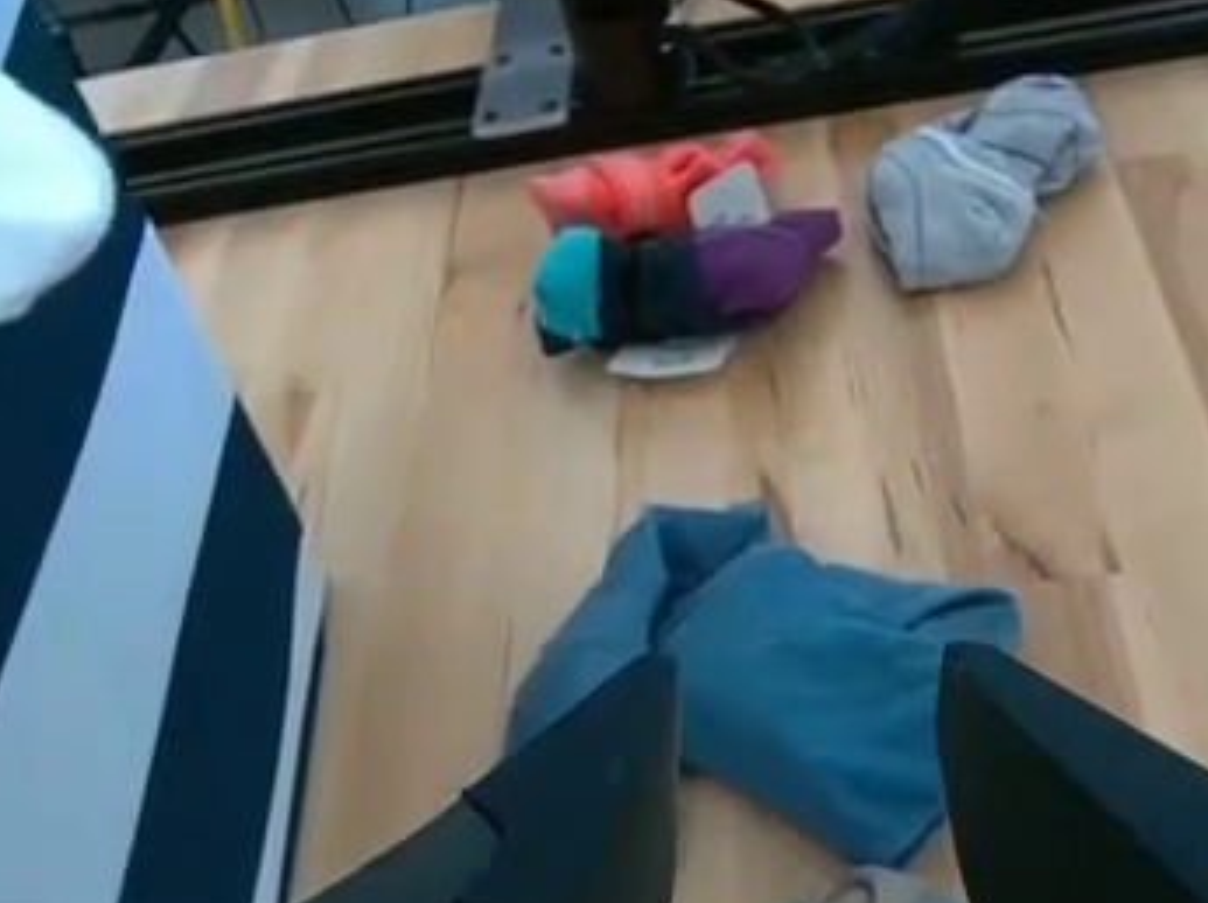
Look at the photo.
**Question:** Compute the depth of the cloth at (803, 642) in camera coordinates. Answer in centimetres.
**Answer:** 34.3 cm

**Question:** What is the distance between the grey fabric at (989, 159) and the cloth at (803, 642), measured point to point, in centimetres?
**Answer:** 27.2 cm

